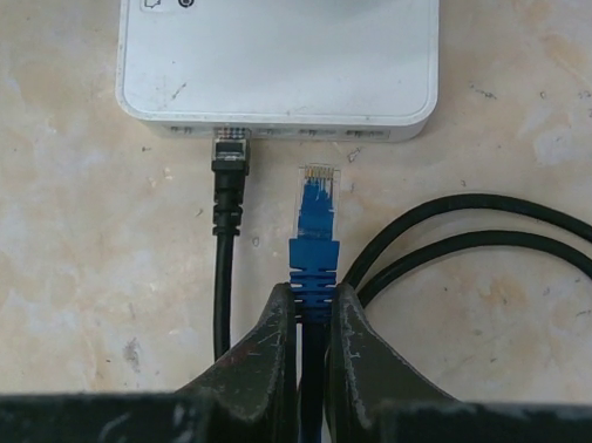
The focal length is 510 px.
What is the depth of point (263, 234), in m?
0.181
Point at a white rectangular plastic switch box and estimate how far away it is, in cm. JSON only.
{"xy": [279, 38], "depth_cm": 16.1}
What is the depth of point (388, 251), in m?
0.180
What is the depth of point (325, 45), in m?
0.161
